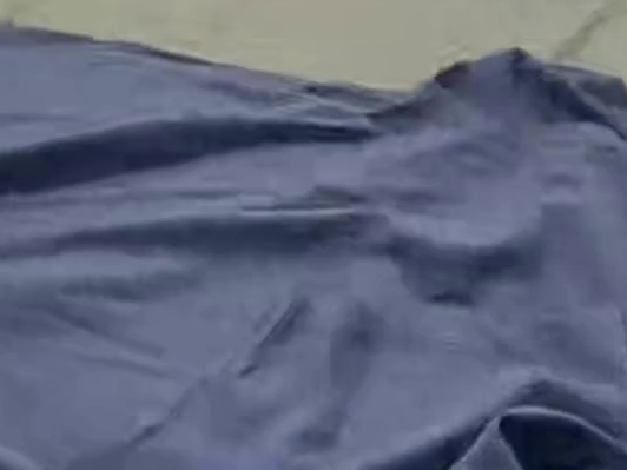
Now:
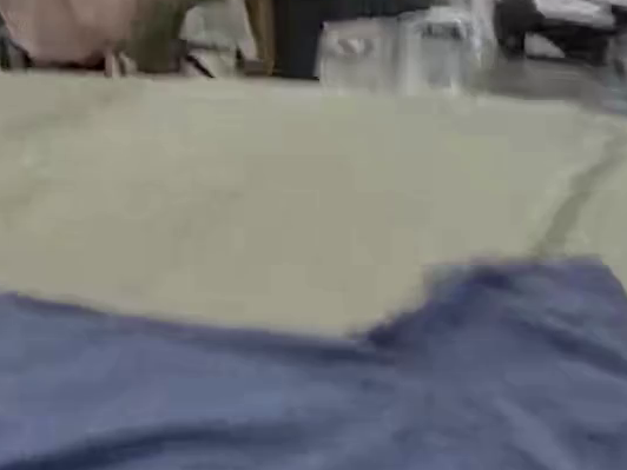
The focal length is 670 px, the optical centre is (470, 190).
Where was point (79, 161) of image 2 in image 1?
out of view
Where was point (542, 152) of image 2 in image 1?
out of view
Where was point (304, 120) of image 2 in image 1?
out of view
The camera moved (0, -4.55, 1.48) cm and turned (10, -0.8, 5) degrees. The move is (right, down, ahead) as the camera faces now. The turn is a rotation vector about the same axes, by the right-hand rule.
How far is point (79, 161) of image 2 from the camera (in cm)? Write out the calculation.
Same point in image 1: out of view, so can't triangulate
Estimated depth ≈ 69.1 cm
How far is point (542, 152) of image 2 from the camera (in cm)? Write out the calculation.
Same point in image 1: out of view, so can't triangulate
Estimated depth ≈ 81.6 cm
